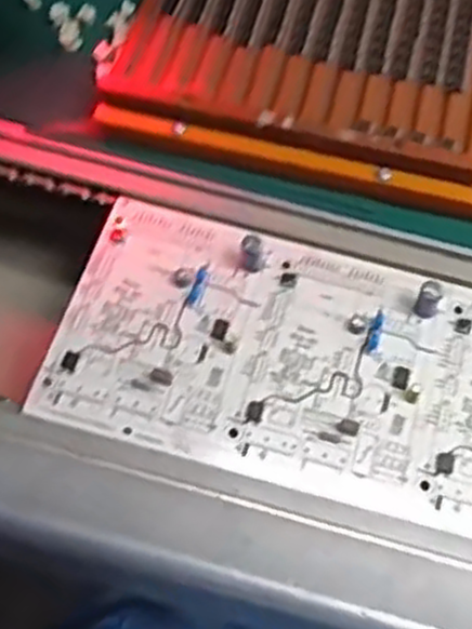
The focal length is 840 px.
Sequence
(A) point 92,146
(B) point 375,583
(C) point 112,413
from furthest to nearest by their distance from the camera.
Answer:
(A) point 92,146 → (C) point 112,413 → (B) point 375,583

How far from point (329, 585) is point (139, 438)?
0.327 feet

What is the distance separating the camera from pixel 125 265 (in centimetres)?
41.1

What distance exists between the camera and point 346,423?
1.226 feet

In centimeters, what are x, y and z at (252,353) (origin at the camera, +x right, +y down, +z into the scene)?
(0.8, 1.7, 38.9)

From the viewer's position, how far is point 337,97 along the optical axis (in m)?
0.402

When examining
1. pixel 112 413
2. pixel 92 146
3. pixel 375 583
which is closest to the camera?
pixel 375 583

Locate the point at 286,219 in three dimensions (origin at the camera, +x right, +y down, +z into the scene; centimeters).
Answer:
(2.5, -4.8, 41.8)

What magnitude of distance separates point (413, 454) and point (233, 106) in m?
0.180

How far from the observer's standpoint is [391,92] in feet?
1.319

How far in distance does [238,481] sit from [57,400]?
0.087 metres

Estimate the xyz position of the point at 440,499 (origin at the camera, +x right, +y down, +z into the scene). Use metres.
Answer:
(0.087, 0.078, 0.362)

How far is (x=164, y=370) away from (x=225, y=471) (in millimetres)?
53

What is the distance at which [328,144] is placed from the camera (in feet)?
1.268

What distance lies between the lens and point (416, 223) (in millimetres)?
406

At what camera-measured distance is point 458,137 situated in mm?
389

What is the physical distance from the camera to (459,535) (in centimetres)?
35.6

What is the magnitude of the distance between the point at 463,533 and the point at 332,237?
149 mm

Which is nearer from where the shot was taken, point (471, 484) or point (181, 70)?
point (471, 484)

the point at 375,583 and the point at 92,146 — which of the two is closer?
the point at 375,583

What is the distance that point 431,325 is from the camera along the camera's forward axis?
0.393 m

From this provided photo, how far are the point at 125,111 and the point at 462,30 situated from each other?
0.585 ft
